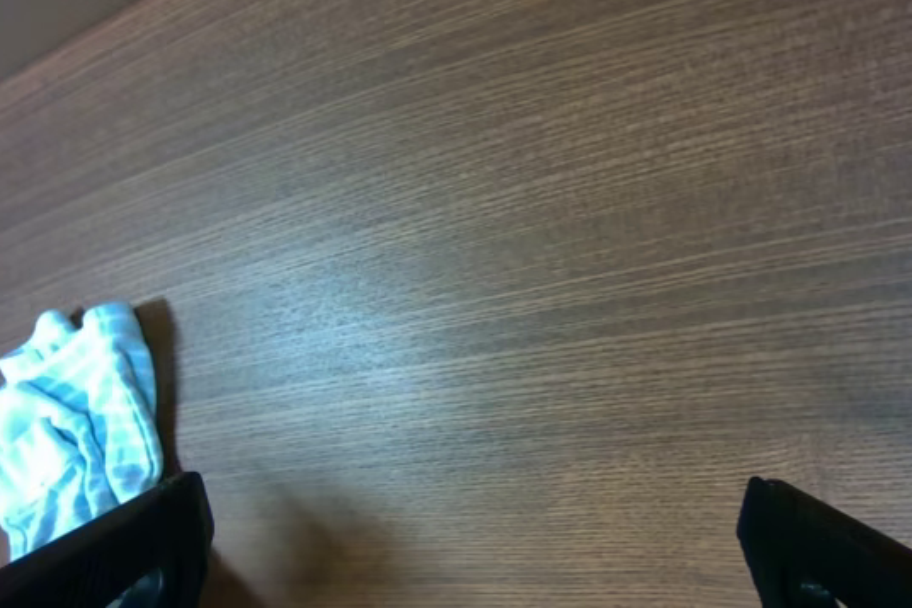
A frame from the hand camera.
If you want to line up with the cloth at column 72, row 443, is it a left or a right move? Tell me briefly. Should be left.
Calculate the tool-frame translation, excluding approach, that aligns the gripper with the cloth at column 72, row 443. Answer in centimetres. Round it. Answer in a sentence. Move the gripper 23 cm to the left and 13 cm down.
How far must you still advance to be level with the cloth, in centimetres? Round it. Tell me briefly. About 17 cm, forward only.
